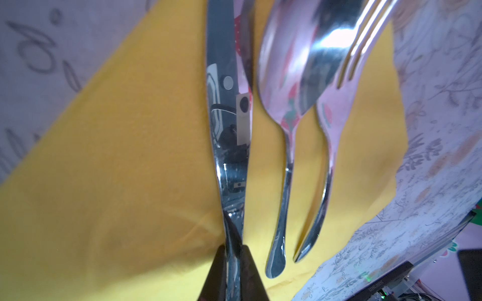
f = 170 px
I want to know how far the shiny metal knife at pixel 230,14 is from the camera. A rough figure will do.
0.05 meters.
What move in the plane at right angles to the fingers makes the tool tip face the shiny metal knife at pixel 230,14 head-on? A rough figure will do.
Left: 0.00 meters and up: 0.10 meters.
